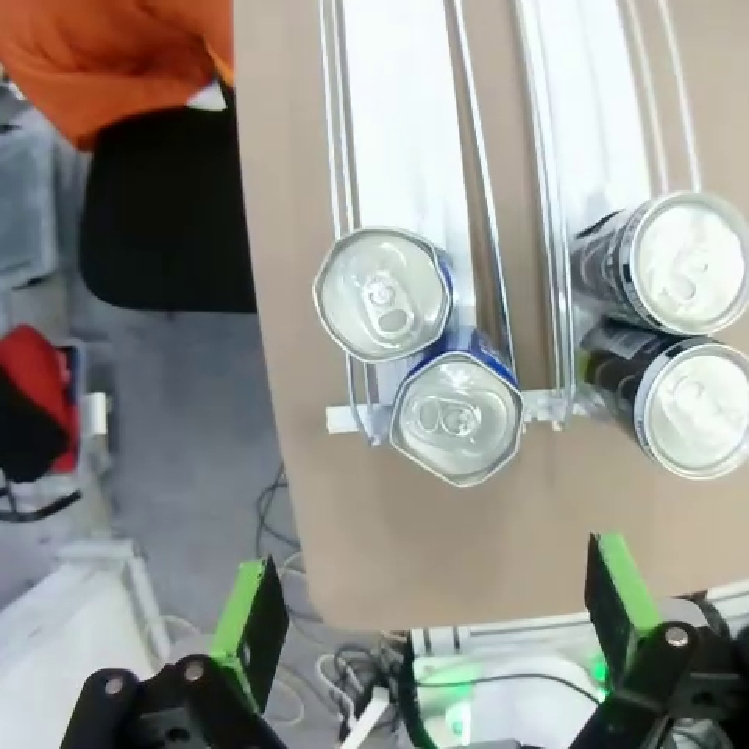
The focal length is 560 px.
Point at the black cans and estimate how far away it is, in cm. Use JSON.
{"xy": [698, 406], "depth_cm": 20.1}
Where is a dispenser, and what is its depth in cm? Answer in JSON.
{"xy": [409, 141], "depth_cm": 32.3}
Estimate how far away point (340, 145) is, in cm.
32.9
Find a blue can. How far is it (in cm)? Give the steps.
Pixel: (456, 412)
Opposite edges: (402, 381), (515, 452)
Span in the image = √((515 - 402)² + (452 - 381)²) = 133 px
Actual span ≈ 5.2 cm
Distance = focal length · actual span / span in the image = 560 · 5.2 / 133 = 21.9 cm
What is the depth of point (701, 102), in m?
0.306
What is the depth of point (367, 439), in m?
0.353
